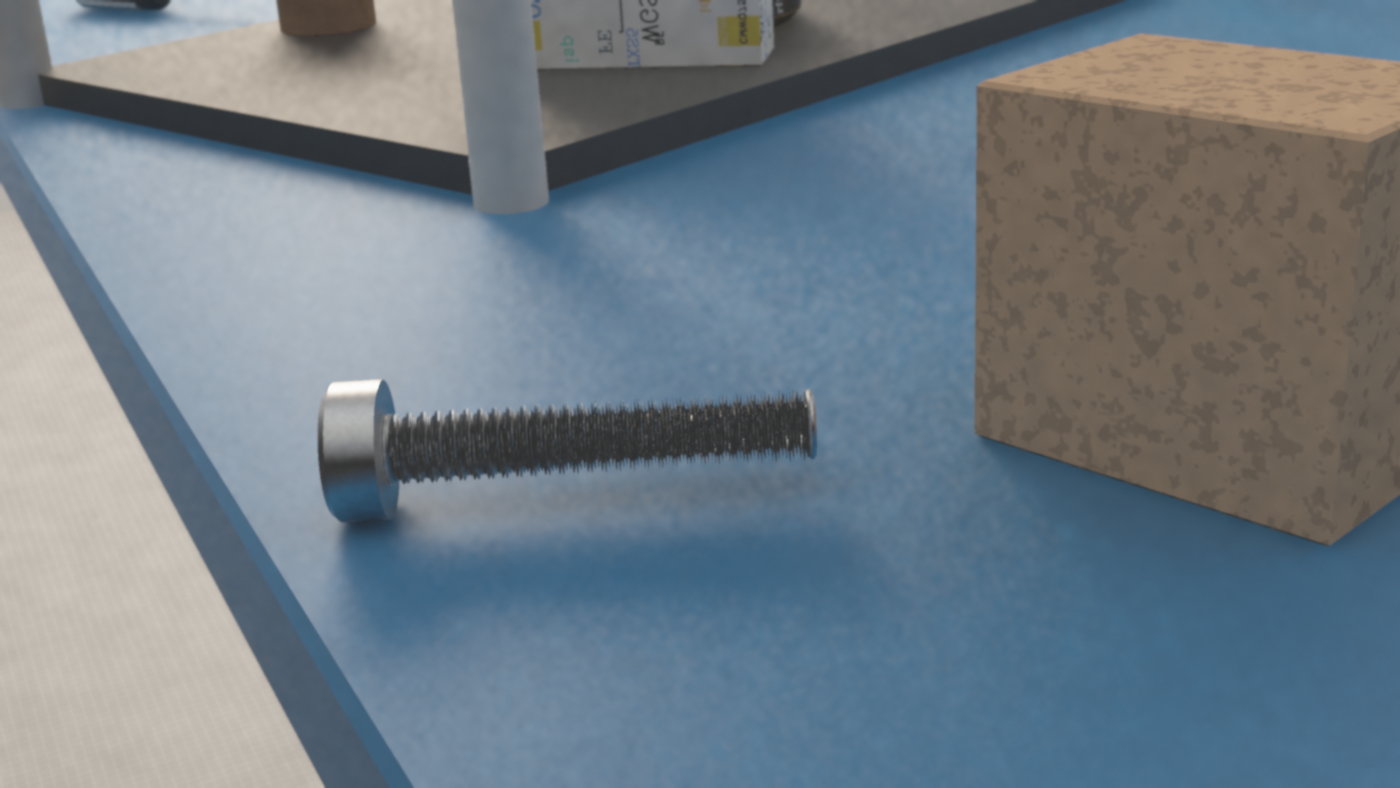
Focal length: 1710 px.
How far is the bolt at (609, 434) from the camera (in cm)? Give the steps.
Real size: about 7.8 cm
Edges: (318, 453), (815, 422)
Apparent size = sqrt((815 - 318)^2 + (453 - 422)^2) = 498 px
Distance from the camera = focal length * real size / apparent size = 1710 * 7.8 / 498 = 26.8 cm
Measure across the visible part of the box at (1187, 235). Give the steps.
Real size: about 7.9 cm
Edges: (1186, 501), (1189, 39)
Apparent size = sqrt((1189 - 1186)^2 + (501 - 39)^2) = 462 px
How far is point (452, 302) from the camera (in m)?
0.38
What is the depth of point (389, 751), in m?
0.22
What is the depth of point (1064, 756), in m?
0.21
